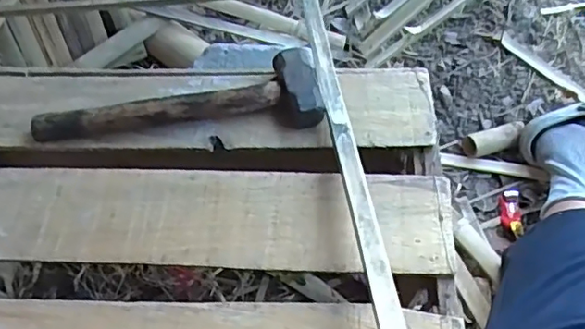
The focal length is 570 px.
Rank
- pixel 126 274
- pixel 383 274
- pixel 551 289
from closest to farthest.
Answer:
pixel 383 274, pixel 551 289, pixel 126 274

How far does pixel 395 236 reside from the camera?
18.91 inches

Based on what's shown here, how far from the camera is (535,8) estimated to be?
3.425 ft

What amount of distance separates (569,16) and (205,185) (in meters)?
0.84

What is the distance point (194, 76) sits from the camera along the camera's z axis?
23.17 inches

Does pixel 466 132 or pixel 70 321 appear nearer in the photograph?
pixel 70 321

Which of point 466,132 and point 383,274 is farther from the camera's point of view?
point 466,132

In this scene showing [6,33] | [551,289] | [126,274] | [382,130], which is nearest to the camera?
[382,130]

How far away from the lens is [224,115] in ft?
1.78

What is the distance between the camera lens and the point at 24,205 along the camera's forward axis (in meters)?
0.52

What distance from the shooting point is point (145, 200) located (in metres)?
0.51

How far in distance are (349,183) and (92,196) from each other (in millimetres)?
233

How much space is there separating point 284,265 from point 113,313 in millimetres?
145

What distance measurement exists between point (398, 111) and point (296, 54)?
0.369 feet

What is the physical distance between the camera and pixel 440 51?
1009 mm

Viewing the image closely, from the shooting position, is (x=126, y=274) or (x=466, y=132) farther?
(x=466, y=132)

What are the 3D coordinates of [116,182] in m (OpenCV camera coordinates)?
(-0.161, 0.016, 0.518)

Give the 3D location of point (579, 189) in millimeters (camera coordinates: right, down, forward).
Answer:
(382, 34, 756)

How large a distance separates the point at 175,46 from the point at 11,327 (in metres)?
0.64

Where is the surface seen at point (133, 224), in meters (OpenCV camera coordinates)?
(-0.139, 0.052, 0.498)

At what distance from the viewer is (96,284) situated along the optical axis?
0.79 meters

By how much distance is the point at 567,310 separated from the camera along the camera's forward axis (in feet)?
1.93

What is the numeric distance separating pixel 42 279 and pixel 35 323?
39.0 centimetres
